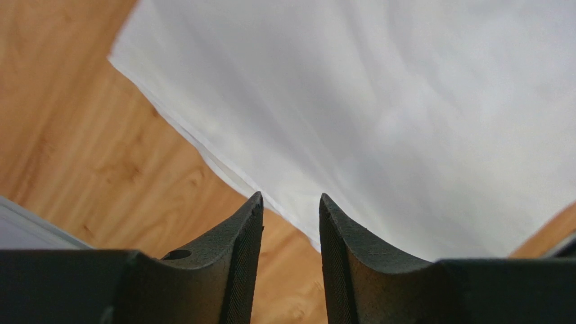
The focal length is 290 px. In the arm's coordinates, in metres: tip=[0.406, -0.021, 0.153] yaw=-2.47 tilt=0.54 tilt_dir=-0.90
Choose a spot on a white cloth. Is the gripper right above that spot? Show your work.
White cloth: at (390, 104)
Going straight down, the gripper lands at: (292, 135)
Gap right in the image ≈ 0.093 m
Gap up in the image ≈ 0.031 m
Image right, in the arm's axes = (cos(yaw), sin(yaw)) = (cos(-2.47), sin(-2.47)) = (-0.783, -0.622)
Image up, in the arm's axes = (-sin(yaw), cos(yaw)) = (0.622, -0.783)
Move = gap right * image right + gap up * image up = 0.093 * (-0.783, -0.622) + 0.031 * (0.622, -0.783) = (-0.054, -0.082) m
Target = tip + move = (0.406, -0.021) + (-0.054, -0.082) = (0.352, -0.103) m
Distance to move = sqrt((-0.054)^2 + (-0.082)^2) = 0.098 m
Lined up (within 0.02 m)? 0.098 >= 0.02, so no
